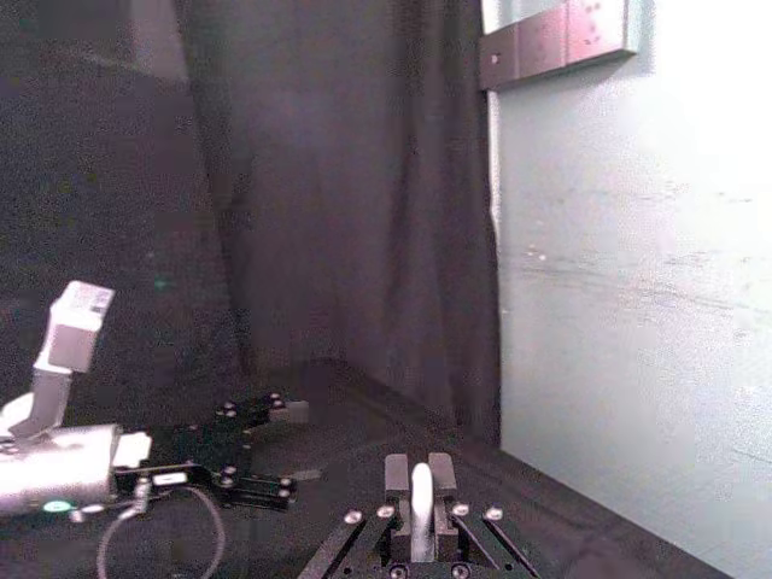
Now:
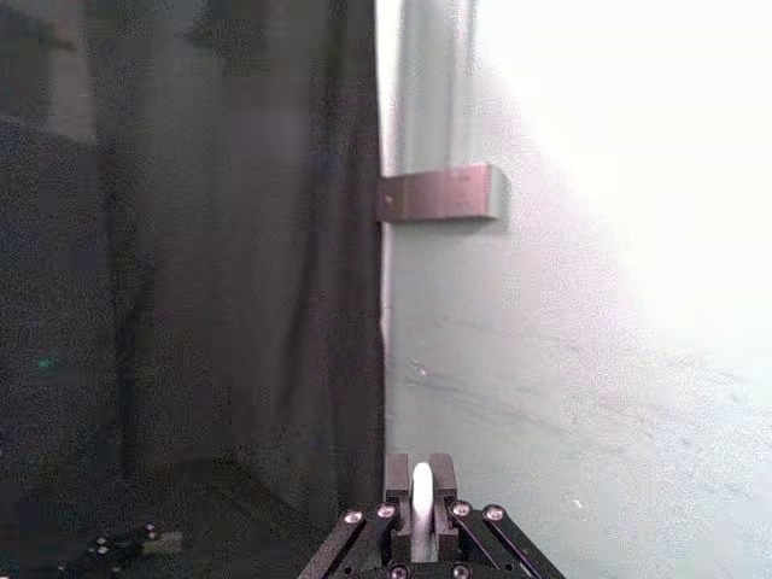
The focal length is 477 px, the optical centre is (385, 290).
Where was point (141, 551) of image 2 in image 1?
[268, 418]
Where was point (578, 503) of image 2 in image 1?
[749, 387]
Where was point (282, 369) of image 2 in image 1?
[387, 266]
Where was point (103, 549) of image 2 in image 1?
[231, 413]
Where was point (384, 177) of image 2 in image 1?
[487, 34]
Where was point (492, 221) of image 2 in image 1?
[630, 57]
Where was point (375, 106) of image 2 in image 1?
out of view
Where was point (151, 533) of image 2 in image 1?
[276, 401]
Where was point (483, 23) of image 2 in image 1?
out of view
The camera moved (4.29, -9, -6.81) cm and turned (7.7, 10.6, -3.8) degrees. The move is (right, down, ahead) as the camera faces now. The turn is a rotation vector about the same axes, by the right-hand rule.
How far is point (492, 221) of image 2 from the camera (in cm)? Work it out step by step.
Match in image 1: (630, 57)
Lens distortion: small
Without the rotation = (630, 57) rotated by (-7.7, -10.6, 3.8) degrees = (529, 157)
Disparity in y = 157 - 221 = -64 px
Pixels from centre = 157 - 290 = -133 px
Depth = (focal length · move down - pixels from centre · move ahead) / disparity = (477 · (-9) - (-133) · (-6.81)) / (-64) = (-4293 - 905.73) / (-64) = -5198.73 / (-64) = 81.2 cm
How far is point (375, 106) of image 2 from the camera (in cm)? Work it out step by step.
Match in image 1: out of view, so can't triangulate
Depth by eye ≈ 94.6 cm
